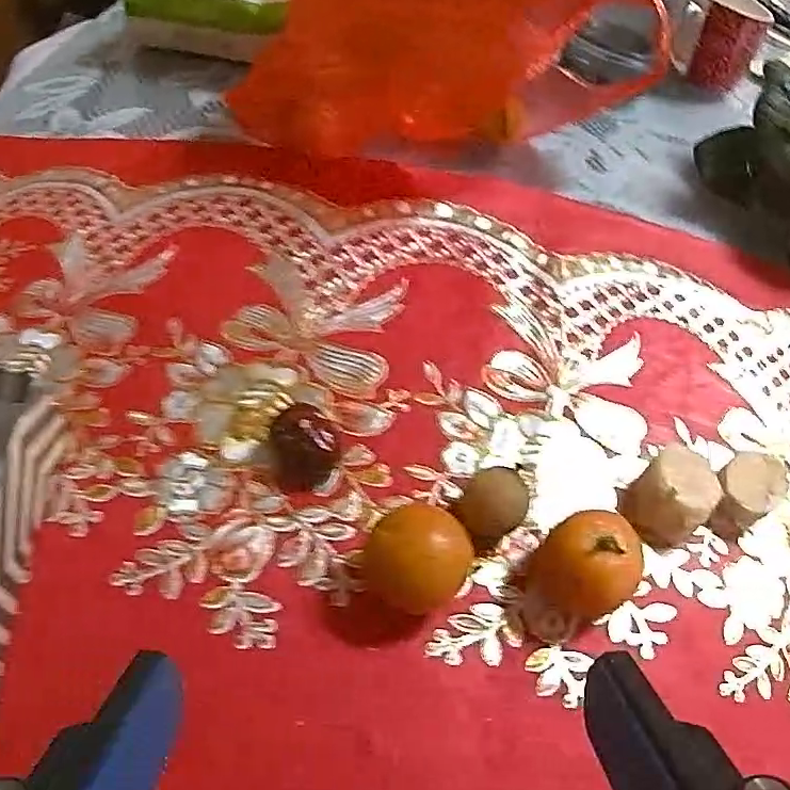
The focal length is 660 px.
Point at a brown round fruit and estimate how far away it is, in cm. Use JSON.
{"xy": [492, 504], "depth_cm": 21.2}
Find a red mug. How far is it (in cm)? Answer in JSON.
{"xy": [728, 41], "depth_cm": 37.6}
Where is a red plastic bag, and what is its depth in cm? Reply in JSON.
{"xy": [444, 3], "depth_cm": 23.3}
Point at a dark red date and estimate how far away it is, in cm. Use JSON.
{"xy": [305, 442], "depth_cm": 22.1}
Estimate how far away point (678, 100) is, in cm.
41.4
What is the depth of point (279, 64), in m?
0.28
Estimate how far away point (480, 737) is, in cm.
19.4
